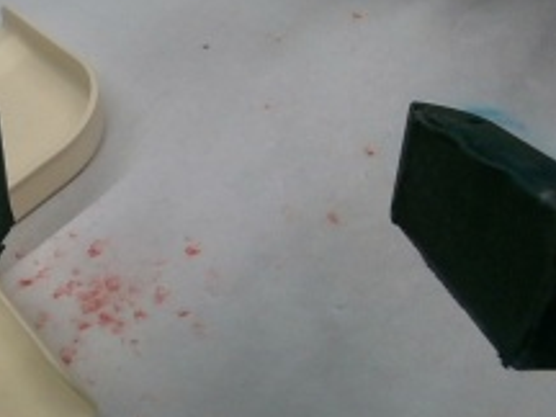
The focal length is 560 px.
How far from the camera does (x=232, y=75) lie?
221 millimetres

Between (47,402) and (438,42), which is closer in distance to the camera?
(47,402)

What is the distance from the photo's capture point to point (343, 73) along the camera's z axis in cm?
21.9

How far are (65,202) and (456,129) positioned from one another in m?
0.14

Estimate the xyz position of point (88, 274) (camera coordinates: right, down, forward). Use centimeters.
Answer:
(-6.1, 2.1, 17.4)

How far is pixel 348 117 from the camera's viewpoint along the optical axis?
0.21 m

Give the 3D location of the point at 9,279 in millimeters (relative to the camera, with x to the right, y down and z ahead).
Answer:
(-88, 24, 173)

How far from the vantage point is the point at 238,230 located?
0.18 meters

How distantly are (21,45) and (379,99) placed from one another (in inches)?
6.09

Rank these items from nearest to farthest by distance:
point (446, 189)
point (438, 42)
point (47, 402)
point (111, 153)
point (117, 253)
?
point (446, 189), point (47, 402), point (117, 253), point (111, 153), point (438, 42)

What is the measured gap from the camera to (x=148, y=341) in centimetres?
16.2

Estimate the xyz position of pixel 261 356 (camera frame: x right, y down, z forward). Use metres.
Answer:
(-0.005, 0.041, 0.160)

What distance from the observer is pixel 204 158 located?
0.651ft

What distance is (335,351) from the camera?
16.1 cm

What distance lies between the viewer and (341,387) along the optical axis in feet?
0.51

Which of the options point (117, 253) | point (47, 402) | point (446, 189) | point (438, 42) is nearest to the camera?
point (446, 189)

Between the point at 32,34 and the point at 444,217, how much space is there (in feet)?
0.63

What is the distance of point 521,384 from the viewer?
0.16 meters

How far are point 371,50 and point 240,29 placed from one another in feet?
0.18

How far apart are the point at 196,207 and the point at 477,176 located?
110 mm

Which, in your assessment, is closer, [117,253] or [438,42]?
[117,253]

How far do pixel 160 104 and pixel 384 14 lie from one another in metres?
0.10

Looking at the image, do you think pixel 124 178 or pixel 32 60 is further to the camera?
pixel 32 60
